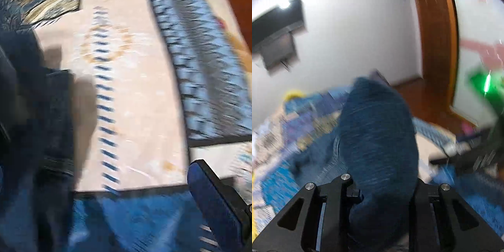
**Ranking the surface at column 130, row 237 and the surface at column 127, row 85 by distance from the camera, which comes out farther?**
The surface at column 127, row 85.

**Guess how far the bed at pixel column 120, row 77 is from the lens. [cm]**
20.7 centimetres.

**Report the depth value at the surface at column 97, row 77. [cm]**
21.3 centimetres.

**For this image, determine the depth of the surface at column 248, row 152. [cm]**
18.0 centimetres.

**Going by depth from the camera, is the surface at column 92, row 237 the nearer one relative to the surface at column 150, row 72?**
Yes.

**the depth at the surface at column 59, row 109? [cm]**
20.4 centimetres.

